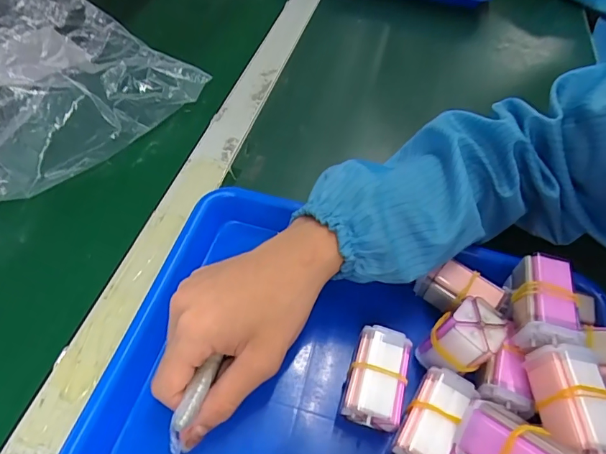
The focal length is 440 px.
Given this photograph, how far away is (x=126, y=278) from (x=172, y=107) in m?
0.211

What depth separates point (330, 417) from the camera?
289 millimetres

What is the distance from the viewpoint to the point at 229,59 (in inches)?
37.04

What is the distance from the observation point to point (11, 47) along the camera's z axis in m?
0.531

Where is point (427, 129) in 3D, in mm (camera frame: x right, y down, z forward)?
(106, -83, 371)

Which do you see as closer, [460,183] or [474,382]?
[474,382]

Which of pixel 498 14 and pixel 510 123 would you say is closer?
pixel 510 123

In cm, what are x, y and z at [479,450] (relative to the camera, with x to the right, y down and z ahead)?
(9.6, 12.1, 23.7)

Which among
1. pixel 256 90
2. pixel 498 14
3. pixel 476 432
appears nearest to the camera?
pixel 476 432

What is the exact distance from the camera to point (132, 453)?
0.888 feet

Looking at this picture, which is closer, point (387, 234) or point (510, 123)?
point (387, 234)

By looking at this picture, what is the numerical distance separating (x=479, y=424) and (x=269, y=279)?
0.143 metres

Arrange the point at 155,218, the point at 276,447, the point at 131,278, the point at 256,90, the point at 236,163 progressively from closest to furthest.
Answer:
1. the point at 276,447
2. the point at 131,278
3. the point at 155,218
4. the point at 236,163
5. the point at 256,90

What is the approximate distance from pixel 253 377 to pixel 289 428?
0.168 feet

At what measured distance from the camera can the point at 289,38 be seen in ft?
1.881

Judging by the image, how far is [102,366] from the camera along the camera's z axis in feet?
0.985

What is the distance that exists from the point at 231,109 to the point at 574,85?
32.5 cm

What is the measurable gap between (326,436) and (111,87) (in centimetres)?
37.1

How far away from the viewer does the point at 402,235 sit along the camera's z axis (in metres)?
0.299

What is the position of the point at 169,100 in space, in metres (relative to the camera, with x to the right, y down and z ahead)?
(-0.141, -0.134, 0.459)

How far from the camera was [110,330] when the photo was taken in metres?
0.317

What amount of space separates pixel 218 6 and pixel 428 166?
0.647 m

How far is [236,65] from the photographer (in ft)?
3.103
